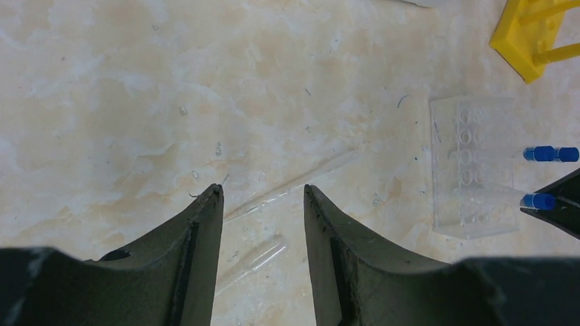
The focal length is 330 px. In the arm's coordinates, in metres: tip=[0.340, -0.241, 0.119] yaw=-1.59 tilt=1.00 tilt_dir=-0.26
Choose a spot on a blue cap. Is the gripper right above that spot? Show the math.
Blue cap: at (540, 200)
Where the gripper would land: (213, 188)
Error right in the image ≈ 0.245 m
Error up in the image ≈ -0.009 m
Image right, in the arm's axes = (cos(yaw), sin(yaw)) = (cos(-1.59), sin(-1.59)) = (-0.019, -1.000)
Image up, in the arm's axes = (-sin(yaw), cos(yaw)) = (1.000, -0.019)
Move = error right × image right + error up × image up = 0.245 × (-0.019, -1.000) + (-0.009) × (1.000, -0.019) = (-0.014, -0.245) m
Goal = tip + move = (0.340, -0.241) + (-0.014, -0.245) = (0.326, -0.486) m
Length of the move = √((-0.014)² + (-0.245)²) = 0.245 m
Lined up (within 0.02 m)? 0.245 ≥ 0.02, so no
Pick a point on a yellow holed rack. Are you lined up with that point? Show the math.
Yellow holed rack: at (522, 40)
Where the gripper would land: (213, 188)
Error right in the image ≈ 0.341 m
Error up in the image ≈ 0.164 m
Image right, in the arm's axes = (cos(yaw), sin(yaw)) = (cos(-1.59), sin(-1.59)) = (-0.019, -1.000)
Image up, in the arm's axes = (-sin(yaw), cos(yaw)) = (1.000, -0.019)
Move = error right × image right + error up × image up = 0.341 × (-0.019, -1.000) + 0.164 × (1.000, -0.019) = (0.158, -0.344) m
Goal = tip + move = (0.340, -0.241) + (0.158, -0.344) = (0.498, -0.585) m
Length of the move = √(0.158² + (-0.344)²) = 0.379 m
Lined up (within 0.02 m)? 0.379 ≥ 0.02, so no
